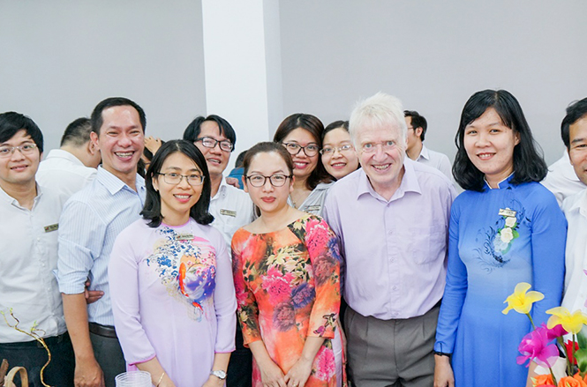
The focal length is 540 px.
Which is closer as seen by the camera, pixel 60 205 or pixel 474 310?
pixel 474 310

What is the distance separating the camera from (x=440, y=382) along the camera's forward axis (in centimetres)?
222

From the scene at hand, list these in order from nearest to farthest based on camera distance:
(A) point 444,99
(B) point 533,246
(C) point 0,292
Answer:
1. (B) point 533,246
2. (C) point 0,292
3. (A) point 444,99

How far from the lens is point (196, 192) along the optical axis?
2.18m

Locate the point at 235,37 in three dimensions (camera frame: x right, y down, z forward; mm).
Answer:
(-359, -974, 3449)

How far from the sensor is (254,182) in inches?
89.3

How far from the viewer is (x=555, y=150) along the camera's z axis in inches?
222

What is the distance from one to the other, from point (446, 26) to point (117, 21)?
3.60m

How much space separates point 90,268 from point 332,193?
1.16 meters

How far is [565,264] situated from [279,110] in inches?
86.4

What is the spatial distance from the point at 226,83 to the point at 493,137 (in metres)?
1.92

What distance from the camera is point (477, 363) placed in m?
2.09

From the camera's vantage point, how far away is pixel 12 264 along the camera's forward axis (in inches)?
101

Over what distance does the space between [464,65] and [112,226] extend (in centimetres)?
440

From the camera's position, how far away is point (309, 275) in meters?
2.23

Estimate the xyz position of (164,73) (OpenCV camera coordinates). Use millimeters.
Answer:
(-1430, -1334, 6185)

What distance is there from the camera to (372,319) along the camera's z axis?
2375 millimetres

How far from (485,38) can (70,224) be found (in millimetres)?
4696

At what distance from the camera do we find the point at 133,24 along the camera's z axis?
620 centimetres

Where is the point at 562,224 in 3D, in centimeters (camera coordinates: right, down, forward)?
(103, 12, 200)

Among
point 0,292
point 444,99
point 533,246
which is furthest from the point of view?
point 444,99

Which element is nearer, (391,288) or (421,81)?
(391,288)

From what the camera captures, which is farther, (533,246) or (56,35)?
(56,35)
